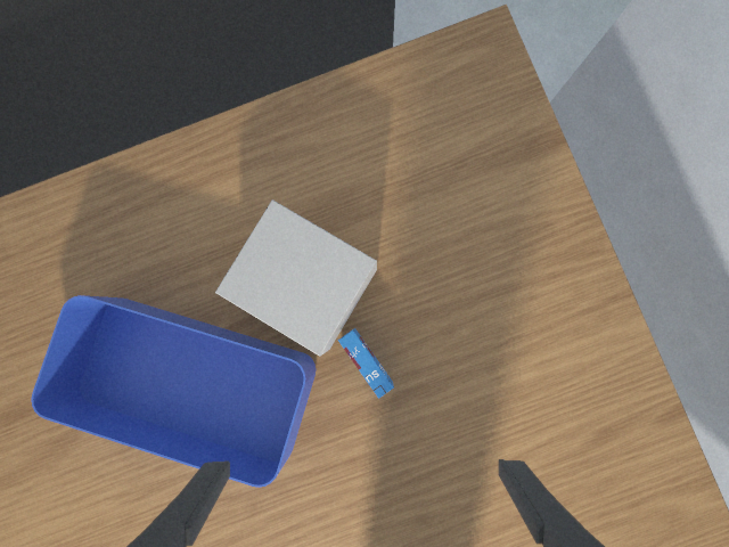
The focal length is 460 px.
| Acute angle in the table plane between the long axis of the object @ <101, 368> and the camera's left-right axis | 17° |
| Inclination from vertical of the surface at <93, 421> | 0° |
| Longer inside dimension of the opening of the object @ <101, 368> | 22.0 cm |
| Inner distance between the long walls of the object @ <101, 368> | 10.6 cm |
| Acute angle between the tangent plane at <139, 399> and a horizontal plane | 0° |
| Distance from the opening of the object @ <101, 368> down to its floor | 6.1 cm |
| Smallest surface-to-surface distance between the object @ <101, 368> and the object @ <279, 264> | 1.6 cm |
